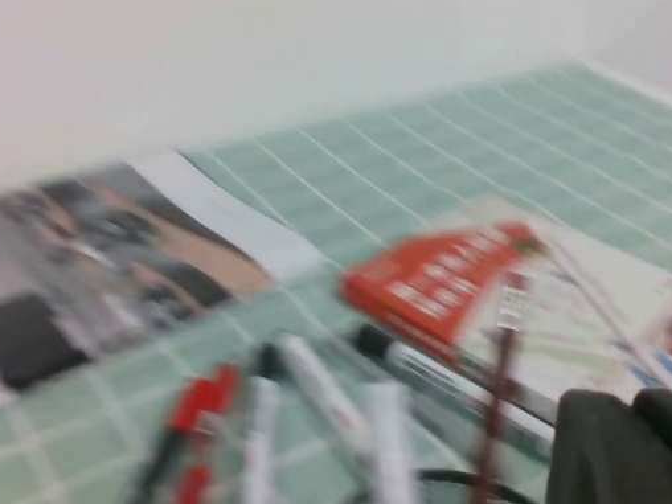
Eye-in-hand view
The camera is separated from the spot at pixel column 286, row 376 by 0.483 meters.
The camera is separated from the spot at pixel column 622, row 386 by 0.467 meters.
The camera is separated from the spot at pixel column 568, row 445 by 0.104 meters.
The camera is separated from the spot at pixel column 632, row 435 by 0.098 meters.
